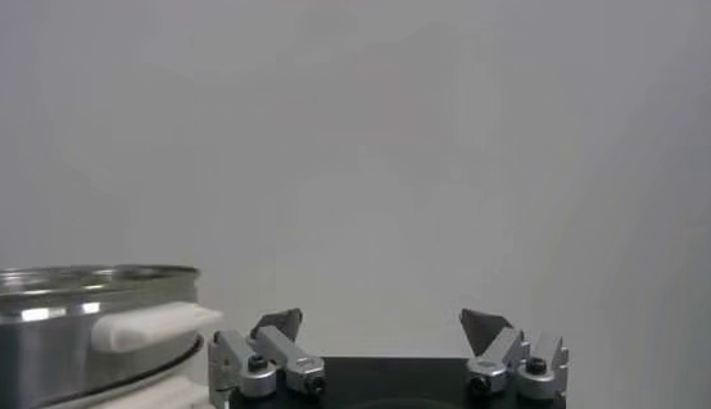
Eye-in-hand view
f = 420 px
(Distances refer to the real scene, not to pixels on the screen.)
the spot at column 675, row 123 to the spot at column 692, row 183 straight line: 3.0 in
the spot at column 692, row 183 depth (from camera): 19.6 in
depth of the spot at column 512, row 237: 21.5 in
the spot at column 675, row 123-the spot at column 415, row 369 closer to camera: The spot at column 415, row 369
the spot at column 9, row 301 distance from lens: 10.1 in
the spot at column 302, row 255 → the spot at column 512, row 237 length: 11.7 in
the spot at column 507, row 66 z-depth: 22.2 in
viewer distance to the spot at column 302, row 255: 24.6 in
